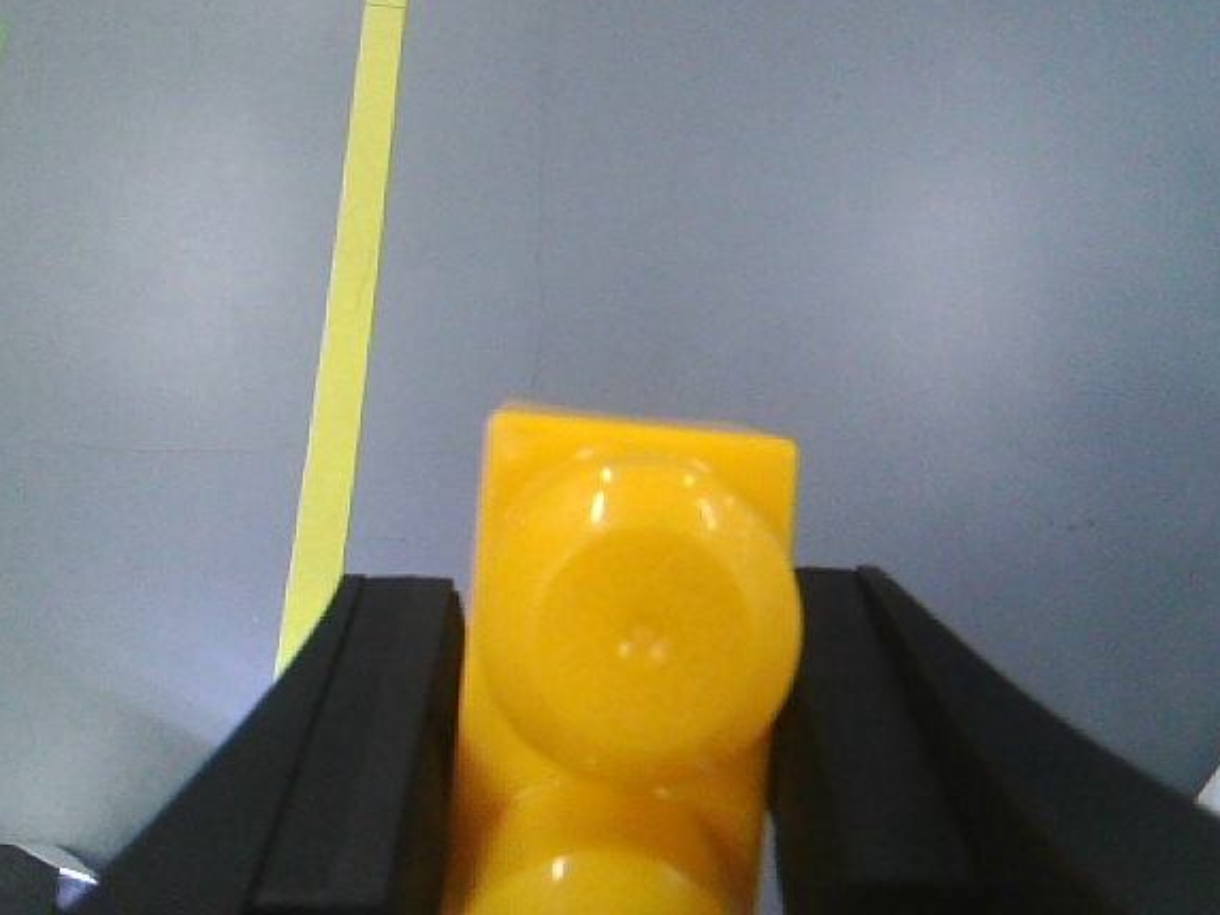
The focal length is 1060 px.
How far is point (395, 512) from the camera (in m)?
1.16
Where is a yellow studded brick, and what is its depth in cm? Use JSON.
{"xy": [636, 619], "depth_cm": 9.9}
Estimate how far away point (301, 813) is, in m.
0.08
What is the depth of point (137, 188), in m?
1.31
